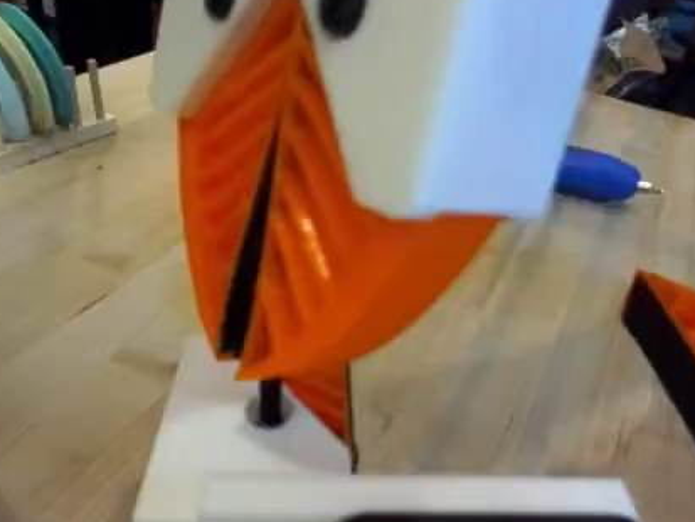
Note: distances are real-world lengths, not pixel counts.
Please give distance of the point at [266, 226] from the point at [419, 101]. ~0.052 metres
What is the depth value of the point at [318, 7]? The camera is 0.104 metres from the point at [318, 7].
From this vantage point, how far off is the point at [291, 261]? Around 0.127 metres.
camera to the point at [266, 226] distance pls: About 0.132 metres from the camera.
